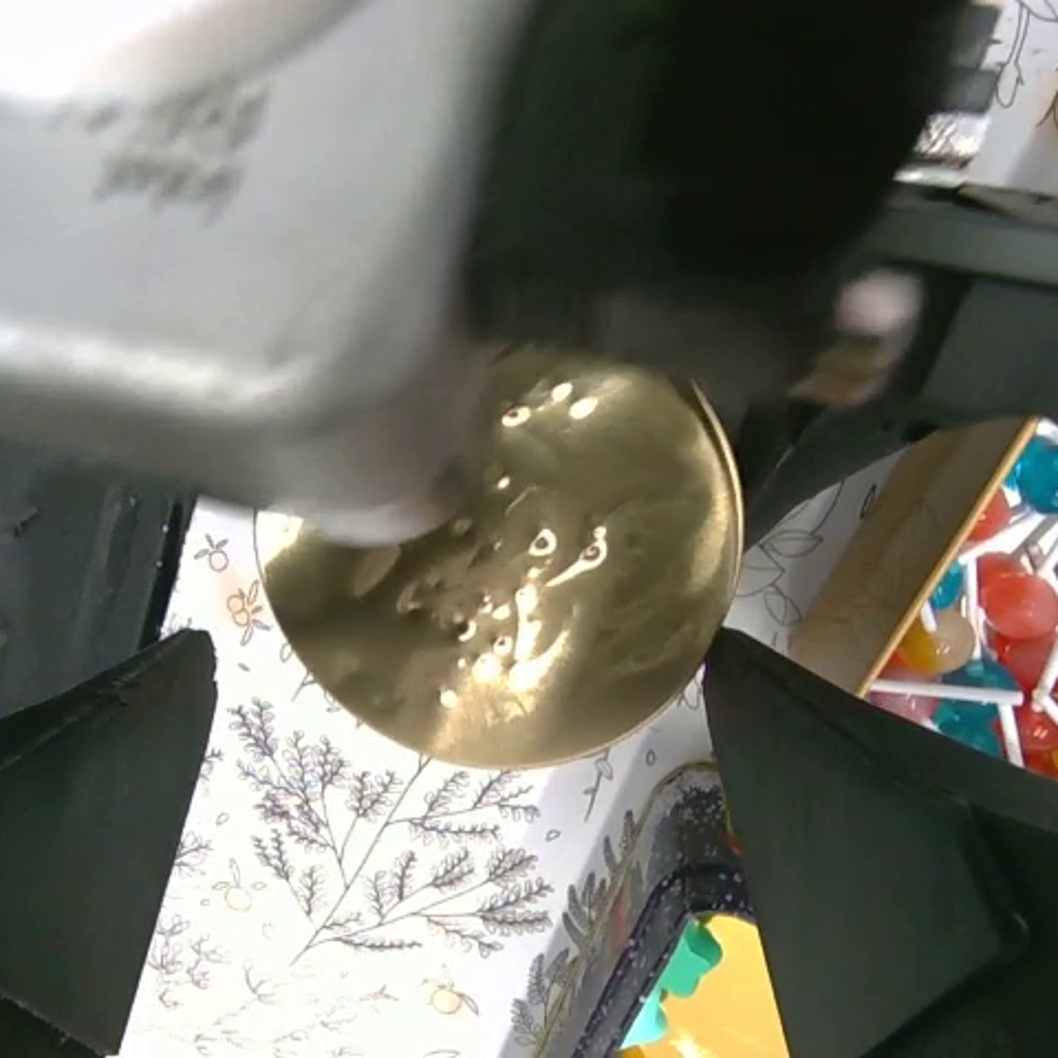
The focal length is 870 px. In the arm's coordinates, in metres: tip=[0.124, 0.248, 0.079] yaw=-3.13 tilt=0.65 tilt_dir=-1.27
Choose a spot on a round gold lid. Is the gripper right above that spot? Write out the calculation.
Round gold lid: pixel (525, 633)
Going straight down, the gripper lands at: (457, 650)
Offset right in the image ~ 0.012 m
Offset up in the image ~ 0.004 m
Image right, in the arm's axes = (cos(yaw), sin(yaw)) = (cos(-3.13), sin(-3.13)) = (-1.000, -0.012)
Image up, in the arm's axes = (-sin(yaw), cos(yaw)) = (0.012, -1.000)
Move = offset right * image right + offset up * image up = 0.012 * (-1.000, -0.012) + 0.004 * (0.012, -1.000) = (-0.012, -0.004) m
Target = tip + move = (0.124, 0.248) + (-0.012, -0.004) = (0.112, 0.244) m
Length of the move = sqrt((-0.012)**2 + (-0.004)**2) = 0.013 m
Lined up (within 0.02 m)? 0.013 < 0.02, so yes
